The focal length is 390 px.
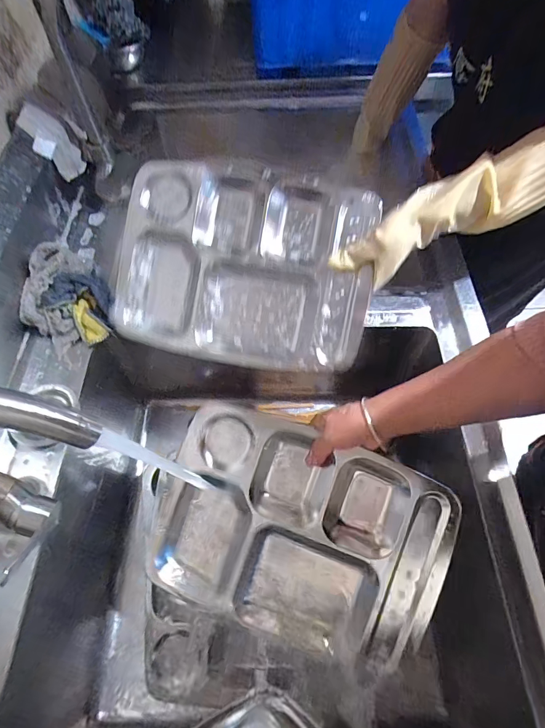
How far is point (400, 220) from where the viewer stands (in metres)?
0.480

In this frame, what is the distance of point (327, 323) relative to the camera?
53.1 centimetres

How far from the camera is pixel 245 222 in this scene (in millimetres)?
551

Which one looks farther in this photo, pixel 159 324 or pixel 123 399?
pixel 123 399

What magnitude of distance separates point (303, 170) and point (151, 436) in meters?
0.829

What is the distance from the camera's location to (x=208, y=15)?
4.047ft

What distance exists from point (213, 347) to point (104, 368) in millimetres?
282

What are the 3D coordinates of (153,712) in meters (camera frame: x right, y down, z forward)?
(-0.167, 0.487, 0.542)

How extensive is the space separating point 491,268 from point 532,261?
0.224 ft

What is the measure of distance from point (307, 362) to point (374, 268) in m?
0.151

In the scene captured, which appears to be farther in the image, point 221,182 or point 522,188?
point 221,182

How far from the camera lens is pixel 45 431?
23.5 cm

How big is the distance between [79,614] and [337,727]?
0.394 metres

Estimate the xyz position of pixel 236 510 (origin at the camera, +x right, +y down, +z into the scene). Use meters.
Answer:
(-0.047, 0.190, 0.501)

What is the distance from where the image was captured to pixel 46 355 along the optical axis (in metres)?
0.557

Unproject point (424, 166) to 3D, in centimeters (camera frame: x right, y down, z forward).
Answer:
(31.7, -41.2, 80.7)

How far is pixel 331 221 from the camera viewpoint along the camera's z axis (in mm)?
532

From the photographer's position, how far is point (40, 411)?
0.232 metres

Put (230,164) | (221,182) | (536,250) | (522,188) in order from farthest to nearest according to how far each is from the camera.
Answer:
(230,164) > (536,250) > (221,182) > (522,188)

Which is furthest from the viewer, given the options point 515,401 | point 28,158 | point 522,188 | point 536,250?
point 536,250

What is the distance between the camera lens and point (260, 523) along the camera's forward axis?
1.595 ft

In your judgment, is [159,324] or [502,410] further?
[159,324]

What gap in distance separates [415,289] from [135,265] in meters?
0.419
